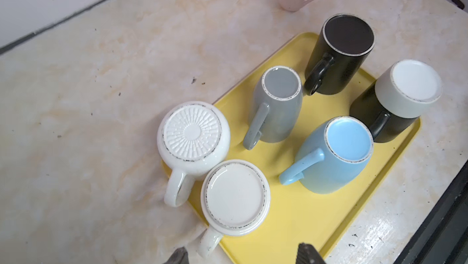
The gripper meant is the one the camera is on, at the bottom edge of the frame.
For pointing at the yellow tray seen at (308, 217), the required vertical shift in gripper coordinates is down.
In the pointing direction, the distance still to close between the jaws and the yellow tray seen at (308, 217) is 7 in.
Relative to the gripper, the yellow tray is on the right.
